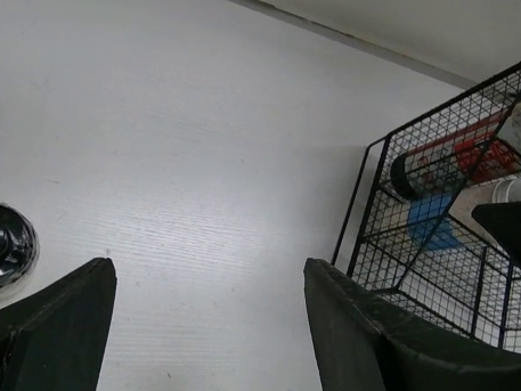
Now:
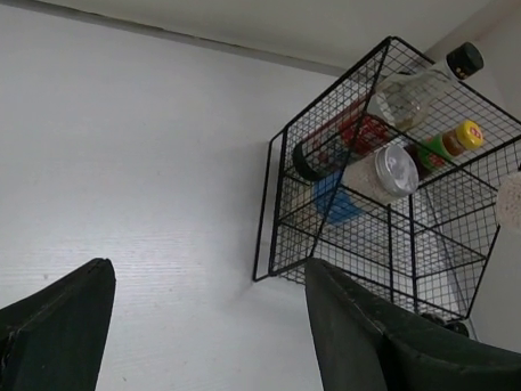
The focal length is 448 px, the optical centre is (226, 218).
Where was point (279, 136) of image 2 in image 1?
[380, 143]
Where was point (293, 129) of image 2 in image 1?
[398, 138]
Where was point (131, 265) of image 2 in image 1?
[197, 255]
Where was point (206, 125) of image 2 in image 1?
[302, 119]
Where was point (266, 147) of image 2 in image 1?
[361, 153]
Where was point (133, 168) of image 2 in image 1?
[218, 152]
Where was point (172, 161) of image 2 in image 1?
[259, 151]
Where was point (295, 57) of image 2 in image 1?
[412, 57]
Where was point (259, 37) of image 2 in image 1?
[377, 29]
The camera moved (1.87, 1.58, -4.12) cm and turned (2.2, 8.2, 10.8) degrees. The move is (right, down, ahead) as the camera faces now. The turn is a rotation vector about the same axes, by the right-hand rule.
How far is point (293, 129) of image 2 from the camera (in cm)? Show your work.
In image 1: (398, 138)
Lens distortion: small
Without the rotation = (398, 138) rotated by (-2.2, -8.2, -10.8) degrees = (312, 135)
Shift in x = 312 - 293 = 19 px
Pixels from centre = 312 - 226 = 86 px
Depth = (focal length * move right - pixels from centre * move ahead) / shift = (448 * 1.87 - 86 * (-4.12)) / 19 = (837.76 - (-354.32)) / 19 = 1192.08 / 19 = 62.7 cm
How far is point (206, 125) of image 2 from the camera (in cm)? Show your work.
In image 1: (302, 119)
Lens distortion: small
Without the rotation = (302, 119) rotated by (-2.2, -8.2, -10.8) degrees = (219, 132)
Shift in x = 219 - 206 = 13 px
Pixels from centre = 219 - 226 = -7 px
Depth = (focal length * move right - pixels from centre * move ahead) / shift = (448 * 1.87 - (-7) * (-4.12)) / 13 = (837.76 - 28.84) / 13 = 808.92 / 13 = 62.2 cm
